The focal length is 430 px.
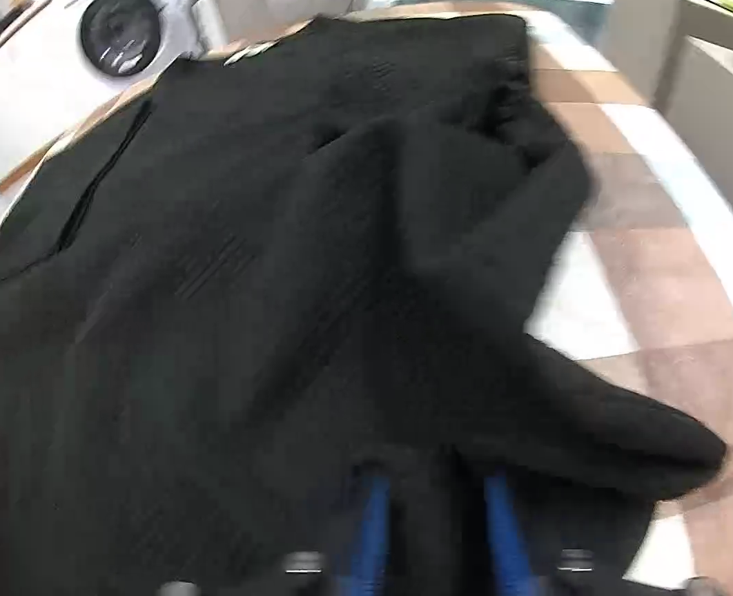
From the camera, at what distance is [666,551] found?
10.5 cm

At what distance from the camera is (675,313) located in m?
0.165

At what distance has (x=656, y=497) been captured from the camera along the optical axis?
0.112 m

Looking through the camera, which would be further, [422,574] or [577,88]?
[577,88]

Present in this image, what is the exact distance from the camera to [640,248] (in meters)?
0.190

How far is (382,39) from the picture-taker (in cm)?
34.8

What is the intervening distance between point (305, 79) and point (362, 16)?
27.3 cm

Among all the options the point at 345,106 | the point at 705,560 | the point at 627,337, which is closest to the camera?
the point at 705,560

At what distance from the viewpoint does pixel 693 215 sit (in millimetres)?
198

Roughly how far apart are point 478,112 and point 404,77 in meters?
0.075

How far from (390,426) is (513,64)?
0.289 metres

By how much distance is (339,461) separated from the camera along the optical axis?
142mm

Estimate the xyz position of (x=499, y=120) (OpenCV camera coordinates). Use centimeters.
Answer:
(7.7, -11.4, 23.8)

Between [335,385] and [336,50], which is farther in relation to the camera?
[336,50]

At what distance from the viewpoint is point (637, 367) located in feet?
0.509

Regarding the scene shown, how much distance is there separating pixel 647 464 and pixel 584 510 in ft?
0.092

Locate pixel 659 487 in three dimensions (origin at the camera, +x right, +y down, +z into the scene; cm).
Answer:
(10.2, 6.4, 11.0)

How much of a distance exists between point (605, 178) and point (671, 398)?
145 millimetres

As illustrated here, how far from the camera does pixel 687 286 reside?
6.76 inches

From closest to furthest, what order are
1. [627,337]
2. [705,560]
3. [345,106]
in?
[705,560] → [627,337] → [345,106]

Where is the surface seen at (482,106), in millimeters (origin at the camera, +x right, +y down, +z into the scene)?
(68, -125, 242)

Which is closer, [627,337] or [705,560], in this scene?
[705,560]

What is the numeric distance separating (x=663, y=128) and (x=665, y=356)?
0.215 meters
